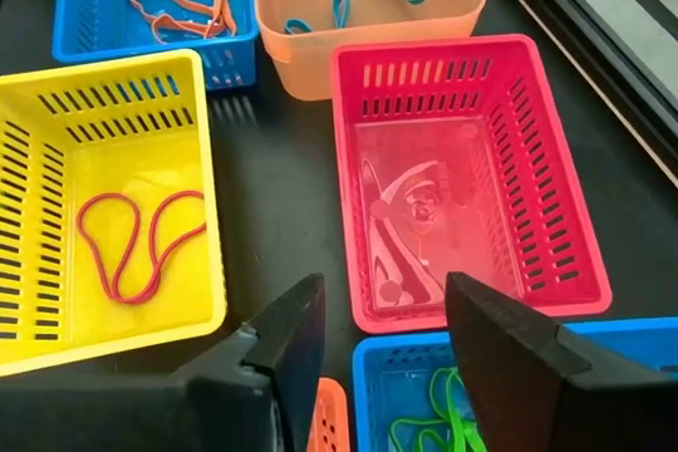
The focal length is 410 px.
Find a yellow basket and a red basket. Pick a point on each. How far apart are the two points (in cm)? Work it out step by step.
Yellow basket: at (86, 214), depth ≈ 24.5 cm
Red basket: at (462, 177), depth ≈ 25.6 cm
Offset in the image plane ≈ 23.1 cm
Depth offset = 25.6 - 24.5 = 1.1 cm
Straight-line distance = √(offset in the image plane² + depth offset²) = √(23.1² + 1.1²) = 23.1 cm
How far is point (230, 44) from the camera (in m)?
0.23
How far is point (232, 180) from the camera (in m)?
0.26
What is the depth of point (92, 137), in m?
0.25
